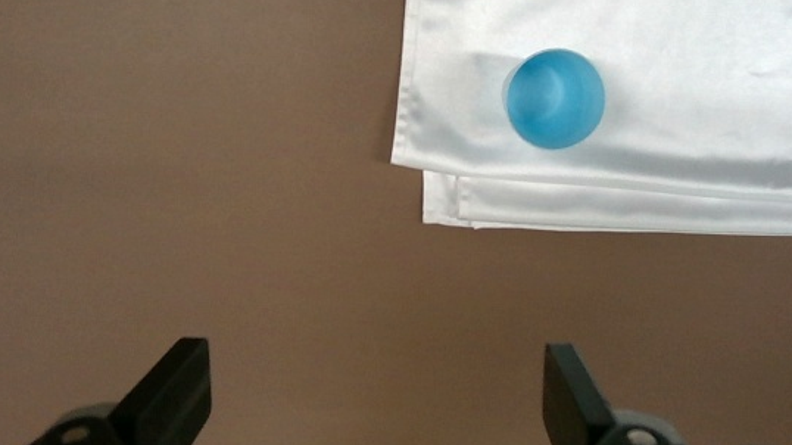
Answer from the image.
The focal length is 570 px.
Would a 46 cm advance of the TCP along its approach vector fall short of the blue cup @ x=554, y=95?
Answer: no
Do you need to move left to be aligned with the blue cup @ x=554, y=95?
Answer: no
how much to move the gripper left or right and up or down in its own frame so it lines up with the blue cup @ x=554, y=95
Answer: right: 12.0 cm; up: 8.3 cm
